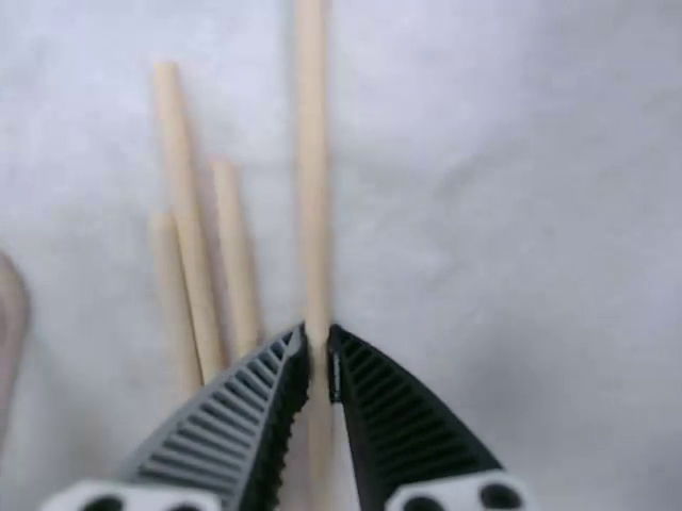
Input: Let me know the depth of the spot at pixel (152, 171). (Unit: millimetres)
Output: I'd estimate 121 mm.
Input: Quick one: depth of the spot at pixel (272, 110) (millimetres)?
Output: The camera is 115 mm from the spot at pixel (272, 110).
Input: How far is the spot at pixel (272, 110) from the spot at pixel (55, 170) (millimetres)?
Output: roughly 57 mm
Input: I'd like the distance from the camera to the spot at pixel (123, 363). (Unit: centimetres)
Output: Its depth is about 14 cm.
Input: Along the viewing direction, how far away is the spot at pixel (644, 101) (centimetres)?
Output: Close to 11 cm.
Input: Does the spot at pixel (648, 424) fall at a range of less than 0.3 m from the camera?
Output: Yes.
